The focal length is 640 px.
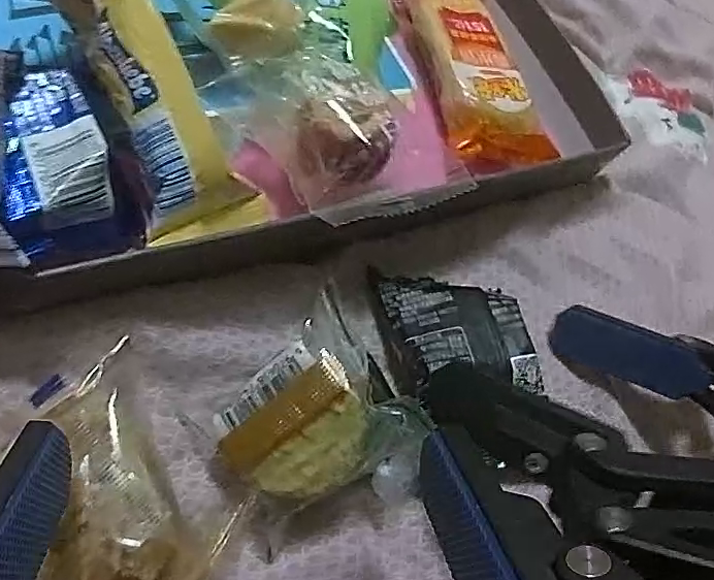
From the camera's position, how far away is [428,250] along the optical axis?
0.221m

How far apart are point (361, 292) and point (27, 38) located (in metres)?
0.148

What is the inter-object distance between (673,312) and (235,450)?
19.7 cm

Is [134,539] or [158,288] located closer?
[134,539]

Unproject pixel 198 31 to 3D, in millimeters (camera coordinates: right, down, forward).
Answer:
(-50, -85, 192)

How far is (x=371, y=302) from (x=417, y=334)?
0.023 metres

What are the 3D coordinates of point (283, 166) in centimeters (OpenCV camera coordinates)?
(-2.2, -3.7, 18.9)

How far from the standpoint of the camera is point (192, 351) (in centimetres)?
17.1

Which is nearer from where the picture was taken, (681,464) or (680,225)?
(681,464)

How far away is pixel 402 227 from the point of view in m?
0.212

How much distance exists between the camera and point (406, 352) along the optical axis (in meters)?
0.191

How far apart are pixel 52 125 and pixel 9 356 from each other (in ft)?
0.211

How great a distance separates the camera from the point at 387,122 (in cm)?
18.2

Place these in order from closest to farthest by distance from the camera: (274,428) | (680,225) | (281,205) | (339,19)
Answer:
(274,428) → (281,205) → (339,19) → (680,225)

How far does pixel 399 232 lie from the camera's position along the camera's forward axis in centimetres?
21.5

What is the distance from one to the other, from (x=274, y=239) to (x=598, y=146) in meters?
0.165

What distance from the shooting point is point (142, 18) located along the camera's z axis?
164 millimetres

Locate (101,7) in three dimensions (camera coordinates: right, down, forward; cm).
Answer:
(-7.4, -8.4, 16.5)

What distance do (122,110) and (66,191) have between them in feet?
0.112

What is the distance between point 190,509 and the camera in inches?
6.07

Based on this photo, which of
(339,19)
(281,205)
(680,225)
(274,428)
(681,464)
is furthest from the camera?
(680,225)

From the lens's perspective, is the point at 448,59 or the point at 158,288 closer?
the point at 158,288

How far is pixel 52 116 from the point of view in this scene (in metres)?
0.157
